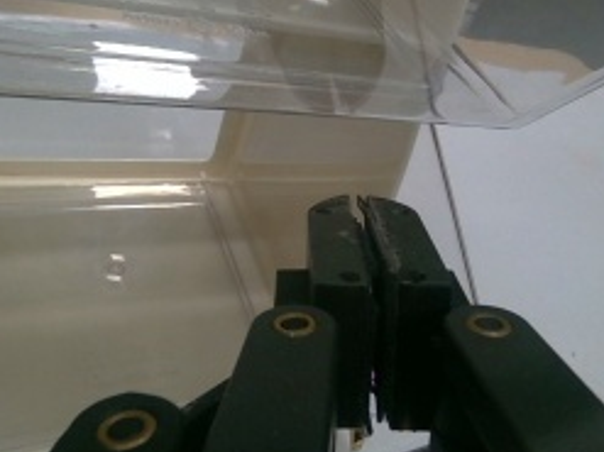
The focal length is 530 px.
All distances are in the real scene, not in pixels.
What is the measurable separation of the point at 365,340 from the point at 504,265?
0.799 feet

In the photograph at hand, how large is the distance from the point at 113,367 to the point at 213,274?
0.059 metres

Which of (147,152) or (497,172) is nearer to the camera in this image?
(147,152)

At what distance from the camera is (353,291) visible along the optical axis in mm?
82

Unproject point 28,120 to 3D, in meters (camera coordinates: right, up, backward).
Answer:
(-0.135, 0.052, -0.263)

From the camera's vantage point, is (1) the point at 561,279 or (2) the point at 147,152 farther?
(1) the point at 561,279

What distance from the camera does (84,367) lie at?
18.2cm

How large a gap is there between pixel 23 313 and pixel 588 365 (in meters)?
0.257

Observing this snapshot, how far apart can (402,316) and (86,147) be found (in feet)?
0.736

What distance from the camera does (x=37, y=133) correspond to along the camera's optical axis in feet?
0.849

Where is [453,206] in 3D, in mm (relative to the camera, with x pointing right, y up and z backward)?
(93, 12, -327)

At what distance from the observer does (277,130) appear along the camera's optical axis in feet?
0.768

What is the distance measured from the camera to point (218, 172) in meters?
0.269

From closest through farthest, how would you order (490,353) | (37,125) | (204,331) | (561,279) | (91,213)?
1. (490,353)
2. (204,331)
3. (91,213)
4. (37,125)
5. (561,279)

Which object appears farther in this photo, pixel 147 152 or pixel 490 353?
pixel 147 152

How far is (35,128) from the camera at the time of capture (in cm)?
26.0

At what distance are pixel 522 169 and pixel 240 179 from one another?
23.5 cm

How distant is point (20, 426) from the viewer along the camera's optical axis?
0.162 meters

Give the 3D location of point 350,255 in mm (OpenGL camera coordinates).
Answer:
(8, -5, -91)

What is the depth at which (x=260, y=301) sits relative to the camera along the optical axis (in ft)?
0.738

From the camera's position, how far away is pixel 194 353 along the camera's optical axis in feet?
0.652

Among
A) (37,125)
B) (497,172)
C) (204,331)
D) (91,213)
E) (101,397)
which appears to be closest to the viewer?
(101,397)

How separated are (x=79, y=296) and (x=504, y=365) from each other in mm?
174
